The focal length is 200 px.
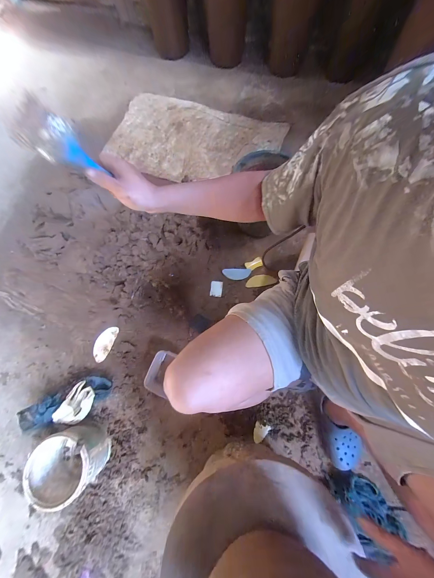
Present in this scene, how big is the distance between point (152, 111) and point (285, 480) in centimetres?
161.4

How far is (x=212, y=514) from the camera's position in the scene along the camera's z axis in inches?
16.74

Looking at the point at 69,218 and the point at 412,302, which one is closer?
the point at 412,302

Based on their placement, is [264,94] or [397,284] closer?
[397,284]

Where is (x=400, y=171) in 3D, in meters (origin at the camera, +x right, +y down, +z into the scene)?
(0.155, -0.099, 0.171)

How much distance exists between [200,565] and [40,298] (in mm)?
957

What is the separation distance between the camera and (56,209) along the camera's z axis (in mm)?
780

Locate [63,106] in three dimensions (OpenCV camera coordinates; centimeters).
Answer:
(-93.6, -111.7, 123.6)

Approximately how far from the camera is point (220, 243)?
83.1cm

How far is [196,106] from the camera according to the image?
107.0 centimetres

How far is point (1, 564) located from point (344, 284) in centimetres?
121.9

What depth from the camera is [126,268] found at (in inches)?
29.10

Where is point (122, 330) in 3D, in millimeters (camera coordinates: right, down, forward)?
(-370, 164, 790)

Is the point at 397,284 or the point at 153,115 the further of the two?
the point at 153,115

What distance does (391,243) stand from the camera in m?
0.18

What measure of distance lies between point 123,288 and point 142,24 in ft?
5.82

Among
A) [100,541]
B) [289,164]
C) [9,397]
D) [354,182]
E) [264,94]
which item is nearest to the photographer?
[354,182]

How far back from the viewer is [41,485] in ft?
1.96

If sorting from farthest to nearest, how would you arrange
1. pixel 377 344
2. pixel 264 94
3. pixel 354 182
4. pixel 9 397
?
pixel 264 94 → pixel 9 397 → pixel 377 344 → pixel 354 182

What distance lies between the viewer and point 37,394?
2.396ft

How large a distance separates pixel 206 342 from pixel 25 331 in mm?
861

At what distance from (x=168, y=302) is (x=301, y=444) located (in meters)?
0.67

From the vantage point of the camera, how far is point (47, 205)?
783 millimetres
